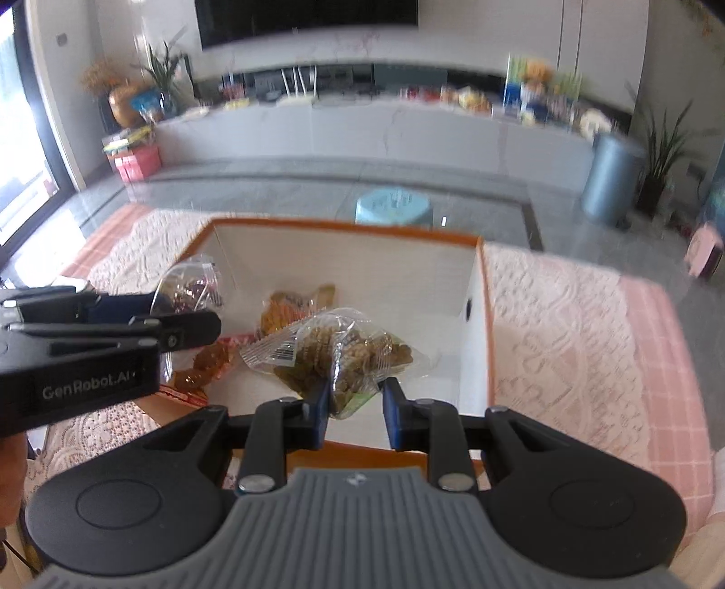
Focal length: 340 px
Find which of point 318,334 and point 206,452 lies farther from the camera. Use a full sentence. Of the two, point 318,334 and point 206,452, the farther is point 318,334.
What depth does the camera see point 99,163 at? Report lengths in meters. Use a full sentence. Point 99,163 appears at a camera distance of 1.93 m.
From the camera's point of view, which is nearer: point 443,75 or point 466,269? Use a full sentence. Looking at point 443,75 and point 466,269, the camera sits closer to point 466,269.
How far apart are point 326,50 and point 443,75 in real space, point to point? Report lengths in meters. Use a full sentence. distance from point 326,50 to point 443,75 is roughly 0.61 m
